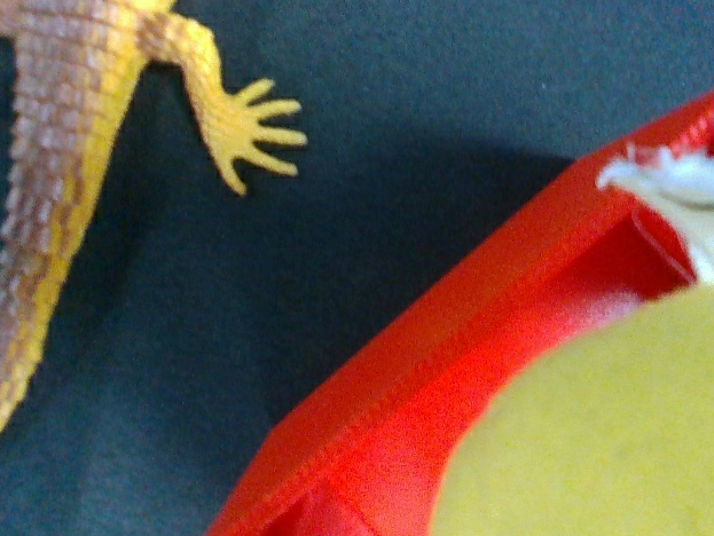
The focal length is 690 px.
Q1. Is the spot at (x=456, y=158) less than 93 mm out from the lens?
A1. Nope

Q2. What's the distance to the spot at (x=604, y=46) from the camera position?
A2. 170 mm

Q3. Which one's further back, the spot at (x=42, y=388) or the spot at (x=36, y=52)?
A3. The spot at (x=42, y=388)

Q4. What's the distance to the spot at (x=421, y=225) from the camera position?
A4. 171 mm

Q5. I want to know how far the spot at (x=375, y=115) is from the camera.
A5. 171 mm

Q6. Please report the distance between the lens and the spot at (x=102, y=197).
A6. 172 mm

